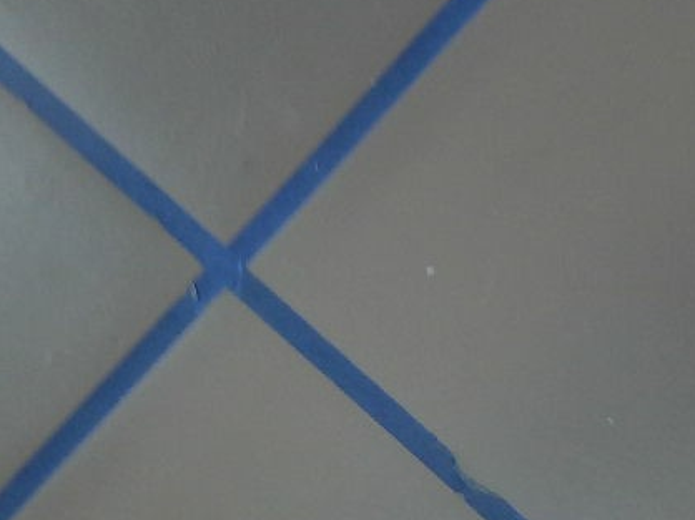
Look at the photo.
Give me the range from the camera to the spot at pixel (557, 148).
~267 millimetres
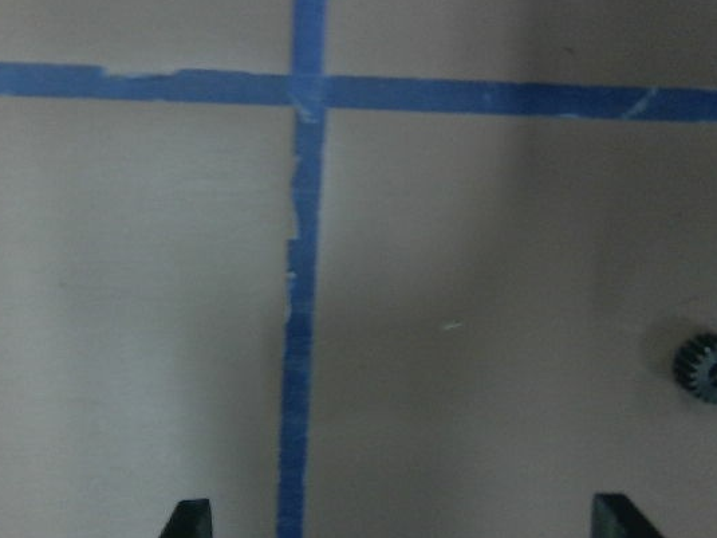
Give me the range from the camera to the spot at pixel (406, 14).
~192 millimetres
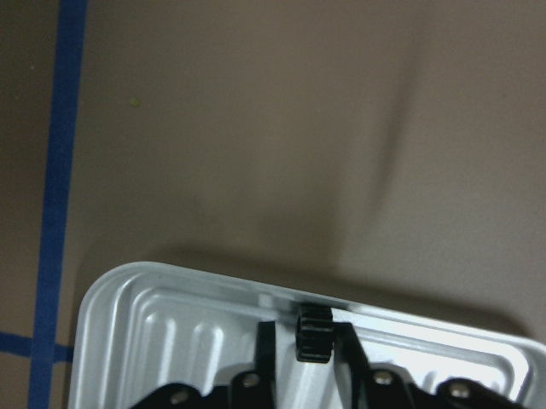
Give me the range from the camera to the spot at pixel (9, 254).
~163 millimetres
